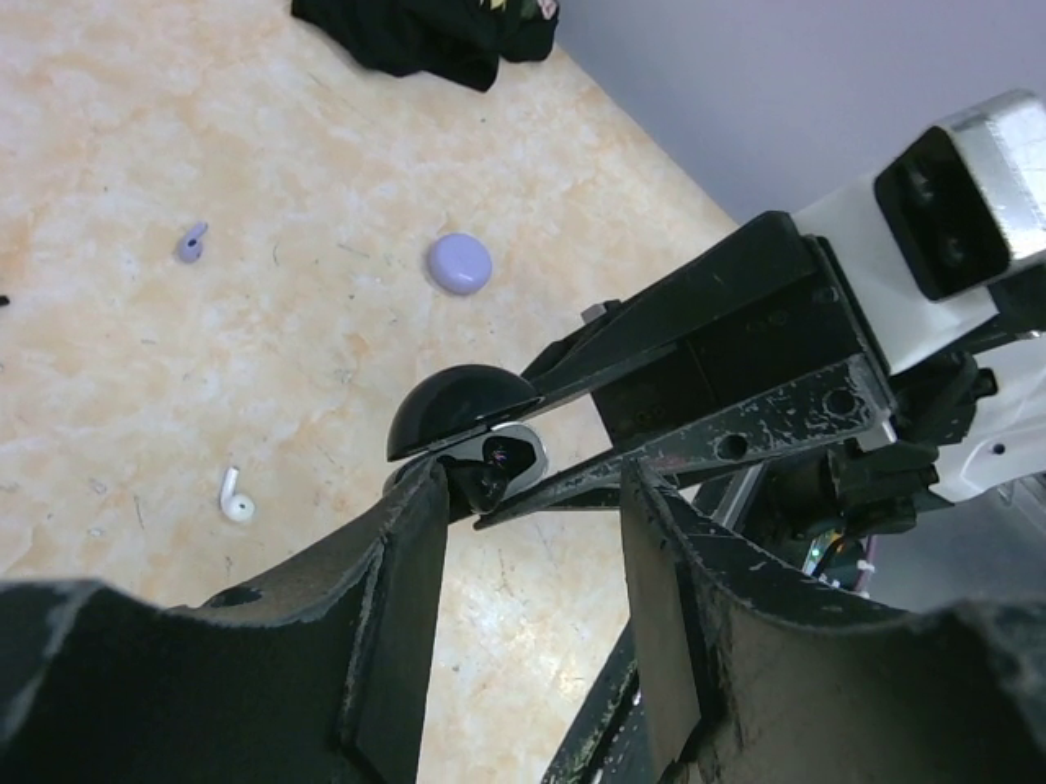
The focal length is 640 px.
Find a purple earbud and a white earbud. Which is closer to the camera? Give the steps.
Purple earbud: pixel (190, 245), depth ≈ 41.1 cm
White earbud: pixel (237, 507), depth ≈ 36.4 cm
Comparison: 36.4 < 41.1
Closer: white earbud
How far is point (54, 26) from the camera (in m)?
0.43
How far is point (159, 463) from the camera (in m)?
0.36
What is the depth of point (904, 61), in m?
0.56
